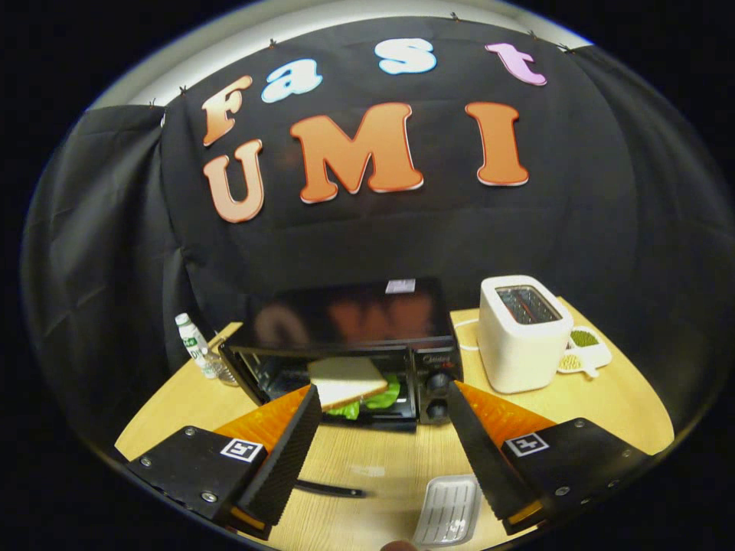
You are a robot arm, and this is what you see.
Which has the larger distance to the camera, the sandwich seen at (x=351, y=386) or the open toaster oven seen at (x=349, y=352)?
The sandwich, it's more distant.
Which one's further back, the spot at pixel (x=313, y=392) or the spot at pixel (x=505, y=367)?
Farther: the spot at pixel (x=505, y=367)
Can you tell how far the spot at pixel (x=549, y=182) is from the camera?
530 mm from the camera.
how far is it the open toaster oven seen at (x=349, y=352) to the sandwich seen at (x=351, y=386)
That's roughly 84 mm.
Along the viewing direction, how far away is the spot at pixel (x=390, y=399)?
Roughly 287 mm from the viewpoint.
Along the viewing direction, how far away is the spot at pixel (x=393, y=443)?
The depth is 277 mm.
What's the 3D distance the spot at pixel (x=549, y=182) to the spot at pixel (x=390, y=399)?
Somewhere around 737 mm.
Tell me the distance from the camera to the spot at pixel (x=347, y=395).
Around 277 mm.
